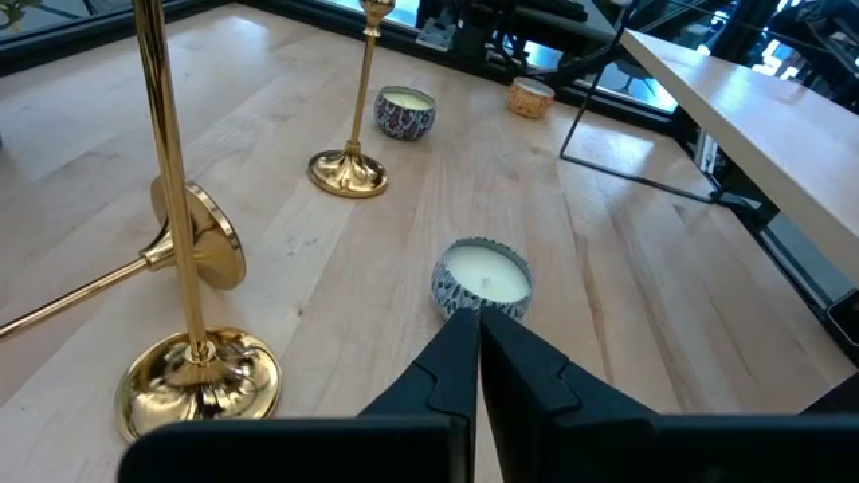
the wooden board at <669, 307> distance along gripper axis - 0.208 m
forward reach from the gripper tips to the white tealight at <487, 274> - 0.151 m
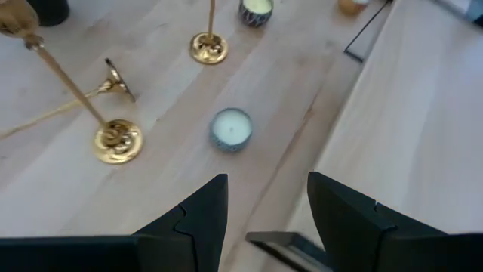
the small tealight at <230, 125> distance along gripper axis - 0.244 m
